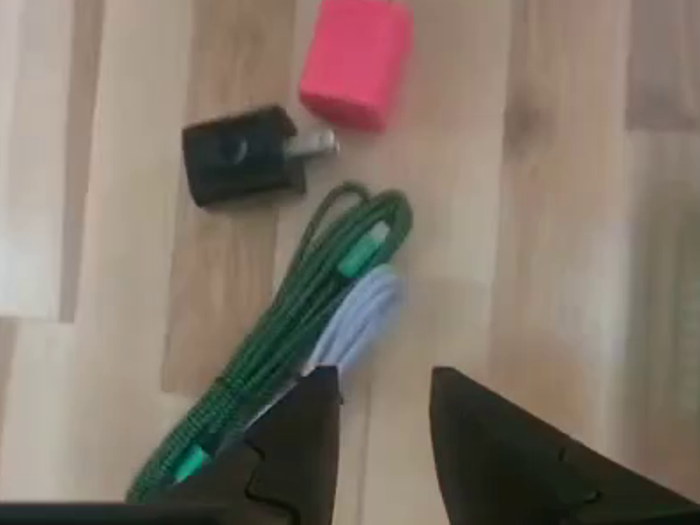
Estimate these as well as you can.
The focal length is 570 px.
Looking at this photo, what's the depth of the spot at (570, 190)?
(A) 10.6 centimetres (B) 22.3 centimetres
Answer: B
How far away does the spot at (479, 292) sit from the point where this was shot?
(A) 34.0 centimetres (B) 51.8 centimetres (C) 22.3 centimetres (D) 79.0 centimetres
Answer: C
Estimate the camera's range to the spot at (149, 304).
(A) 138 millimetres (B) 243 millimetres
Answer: B
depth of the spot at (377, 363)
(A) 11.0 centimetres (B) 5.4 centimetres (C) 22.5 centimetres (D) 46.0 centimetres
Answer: C
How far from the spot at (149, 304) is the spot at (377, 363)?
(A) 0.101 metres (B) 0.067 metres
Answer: A
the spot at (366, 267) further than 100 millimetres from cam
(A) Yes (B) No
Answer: A
